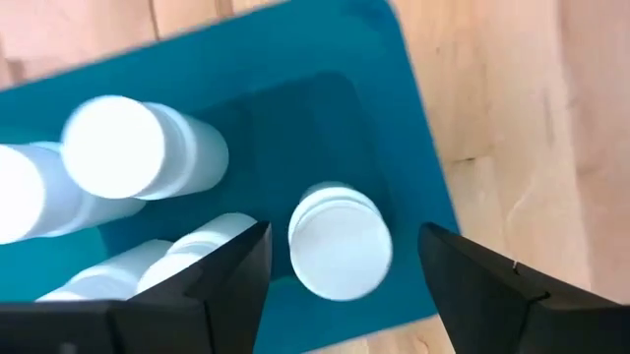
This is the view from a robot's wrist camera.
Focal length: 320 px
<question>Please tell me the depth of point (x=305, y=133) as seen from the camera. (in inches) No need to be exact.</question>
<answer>7 in</answer>
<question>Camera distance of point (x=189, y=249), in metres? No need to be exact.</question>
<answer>0.12 m</answer>
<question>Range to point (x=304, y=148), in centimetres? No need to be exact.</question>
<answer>18 cm</answer>
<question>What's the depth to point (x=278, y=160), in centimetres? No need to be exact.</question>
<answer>18 cm</answer>
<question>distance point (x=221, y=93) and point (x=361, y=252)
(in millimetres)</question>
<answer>121 mm</answer>
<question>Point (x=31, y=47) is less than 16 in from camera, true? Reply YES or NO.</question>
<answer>YES</answer>
